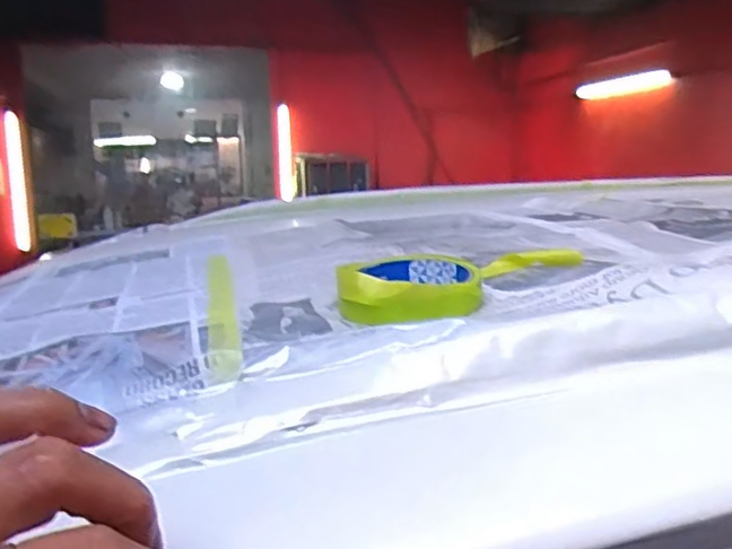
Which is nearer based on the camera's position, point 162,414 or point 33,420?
point 33,420

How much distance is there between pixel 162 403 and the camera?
32.4cm

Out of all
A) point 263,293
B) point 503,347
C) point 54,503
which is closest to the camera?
point 54,503

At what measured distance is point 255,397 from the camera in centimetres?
29.7

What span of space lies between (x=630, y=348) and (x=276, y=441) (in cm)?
16.8

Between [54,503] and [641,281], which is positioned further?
[641,281]

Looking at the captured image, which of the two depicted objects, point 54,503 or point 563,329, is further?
point 563,329

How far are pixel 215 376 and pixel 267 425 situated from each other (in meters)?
0.069

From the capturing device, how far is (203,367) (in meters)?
0.355

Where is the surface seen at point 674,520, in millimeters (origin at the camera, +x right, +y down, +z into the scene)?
(109, 86, 245)

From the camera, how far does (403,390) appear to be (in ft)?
0.991

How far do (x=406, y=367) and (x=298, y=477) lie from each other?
72 millimetres

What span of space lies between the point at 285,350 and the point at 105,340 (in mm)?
137

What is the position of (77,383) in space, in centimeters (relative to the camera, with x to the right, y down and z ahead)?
(-15.4, 5.8, 37.2)

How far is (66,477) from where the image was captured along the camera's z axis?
167 mm

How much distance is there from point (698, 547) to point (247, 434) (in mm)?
192

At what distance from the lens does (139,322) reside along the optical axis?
0.467 m

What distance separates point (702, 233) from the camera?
602 millimetres

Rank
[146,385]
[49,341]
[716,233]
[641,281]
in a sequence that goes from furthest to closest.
[716,233], [49,341], [641,281], [146,385]

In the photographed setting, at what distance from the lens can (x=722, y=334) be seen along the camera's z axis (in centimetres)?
33.6

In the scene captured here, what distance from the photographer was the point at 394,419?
11.46 inches

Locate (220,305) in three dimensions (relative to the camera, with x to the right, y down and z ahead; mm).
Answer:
(-98, 21, 471)

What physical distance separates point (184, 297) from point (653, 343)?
32.1cm
